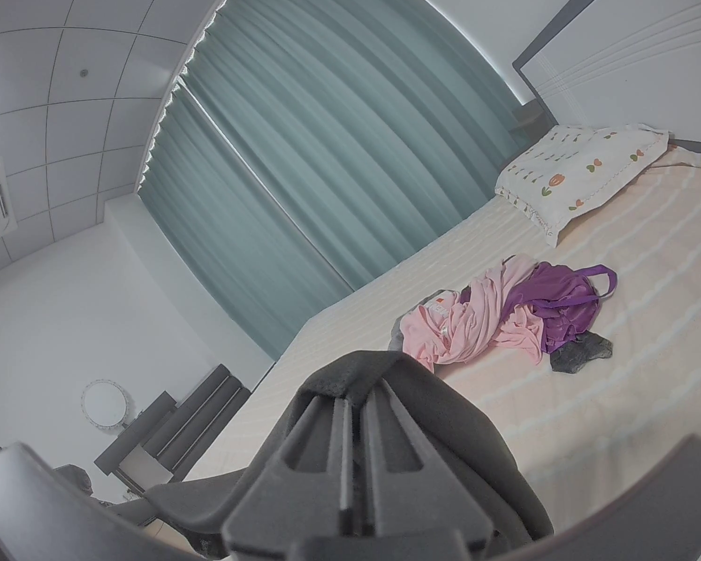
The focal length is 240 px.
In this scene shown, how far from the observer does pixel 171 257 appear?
8.230ft

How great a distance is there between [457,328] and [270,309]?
226.7cm

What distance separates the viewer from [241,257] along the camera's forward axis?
2218mm

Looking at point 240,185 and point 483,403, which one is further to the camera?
point 240,185

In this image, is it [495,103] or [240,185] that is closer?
[495,103]

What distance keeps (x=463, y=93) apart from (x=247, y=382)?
10.755 ft

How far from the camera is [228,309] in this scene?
2697 mm

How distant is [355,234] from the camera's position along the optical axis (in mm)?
1737

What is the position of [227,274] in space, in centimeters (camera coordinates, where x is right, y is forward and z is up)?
(-129.8, 240.9, 4.5)

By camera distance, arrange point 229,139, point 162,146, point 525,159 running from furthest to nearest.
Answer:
point 162,146 > point 229,139 > point 525,159

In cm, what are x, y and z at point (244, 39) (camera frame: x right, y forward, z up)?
(-81.6, 120.8, 179.9)

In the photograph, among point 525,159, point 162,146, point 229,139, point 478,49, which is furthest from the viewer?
point 162,146

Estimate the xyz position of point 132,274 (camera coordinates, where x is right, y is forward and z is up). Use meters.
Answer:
(-2.448, 2.161, 0.005)

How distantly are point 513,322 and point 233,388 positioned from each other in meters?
2.81

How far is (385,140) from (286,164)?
0.74m

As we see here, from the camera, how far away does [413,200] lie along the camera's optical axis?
149.6cm

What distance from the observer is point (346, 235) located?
5.786 feet

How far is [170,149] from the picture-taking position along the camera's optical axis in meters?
1.91

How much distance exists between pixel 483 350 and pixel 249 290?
236.0 cm

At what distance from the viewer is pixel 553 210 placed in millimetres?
486

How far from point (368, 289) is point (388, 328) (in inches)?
23.52

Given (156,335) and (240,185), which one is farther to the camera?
(156,335)

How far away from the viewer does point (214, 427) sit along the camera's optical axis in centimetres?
204.5
